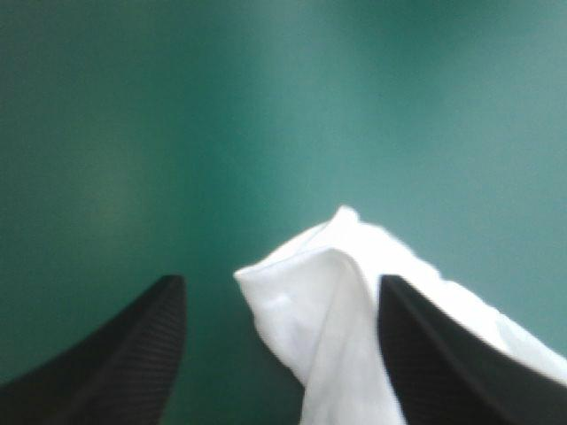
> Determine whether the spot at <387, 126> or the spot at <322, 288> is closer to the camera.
The spot at <387, 126> and the spot at <322, 288> differ in depth, and the closer of them is the spot at <322, 288>.
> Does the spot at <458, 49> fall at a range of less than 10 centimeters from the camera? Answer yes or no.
No.
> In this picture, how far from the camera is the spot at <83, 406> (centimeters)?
The camera sees the spot at <83, 406> at a depth of 6.3 centimeters.
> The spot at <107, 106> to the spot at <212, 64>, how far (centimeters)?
A string stretched from the spot at <107, 106> to the spot at <212, 64> would measure 6.3 centimeters.
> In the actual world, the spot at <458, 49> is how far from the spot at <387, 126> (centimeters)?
A straight line from the spot at <458, 49> to the spot at <387, 126> would be 6.6 centimeters long.
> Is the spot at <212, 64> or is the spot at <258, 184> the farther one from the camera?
In this photo, of the spot at <212, 64> and the spot at <258, 184>, the more distant one is the spot at <212, 64>.
